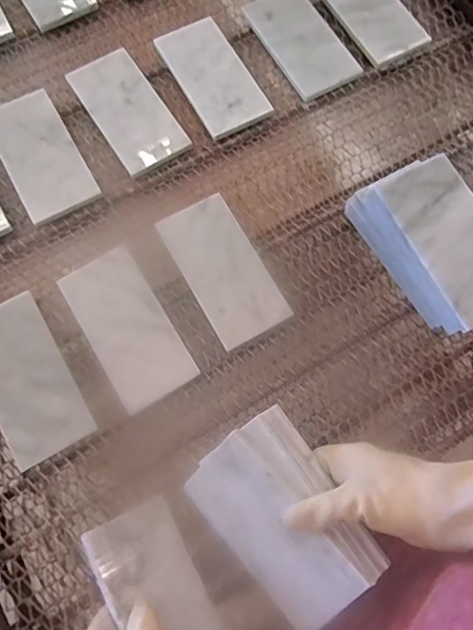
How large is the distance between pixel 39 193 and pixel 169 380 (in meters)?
0.23

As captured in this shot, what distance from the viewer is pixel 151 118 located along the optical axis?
560 millimetres

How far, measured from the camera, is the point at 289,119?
0.58m

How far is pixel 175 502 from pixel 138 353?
138 mm

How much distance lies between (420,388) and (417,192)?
182 mm

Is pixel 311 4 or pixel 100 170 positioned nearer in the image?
pixel 100 170

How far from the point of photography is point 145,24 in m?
0.62

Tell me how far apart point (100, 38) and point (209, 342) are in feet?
1.28

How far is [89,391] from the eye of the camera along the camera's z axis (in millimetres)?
488

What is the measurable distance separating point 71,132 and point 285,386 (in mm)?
354

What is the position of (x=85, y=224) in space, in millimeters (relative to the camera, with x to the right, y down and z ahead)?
(-155, -93, 537)

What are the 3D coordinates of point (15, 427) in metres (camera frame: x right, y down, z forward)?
(-0.198, 0.100, 0.474)

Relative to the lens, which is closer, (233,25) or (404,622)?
(404,622)

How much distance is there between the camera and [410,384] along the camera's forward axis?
50.0cm

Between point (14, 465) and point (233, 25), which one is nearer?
point (14, 465)

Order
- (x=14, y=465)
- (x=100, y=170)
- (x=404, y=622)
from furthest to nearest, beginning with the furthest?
(x=100, y=170) → (x=14, y=465) → (x=404, y=622)

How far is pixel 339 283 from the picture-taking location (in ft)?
1.75

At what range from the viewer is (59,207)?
0.54m

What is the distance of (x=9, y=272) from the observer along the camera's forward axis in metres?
0.52

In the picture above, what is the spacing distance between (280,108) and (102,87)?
0.20 meters

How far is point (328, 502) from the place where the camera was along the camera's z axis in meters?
0.39

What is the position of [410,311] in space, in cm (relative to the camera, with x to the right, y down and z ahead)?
(17.3, -0.3, 52.1)

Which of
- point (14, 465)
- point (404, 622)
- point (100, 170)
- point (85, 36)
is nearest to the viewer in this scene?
point (404, 622)
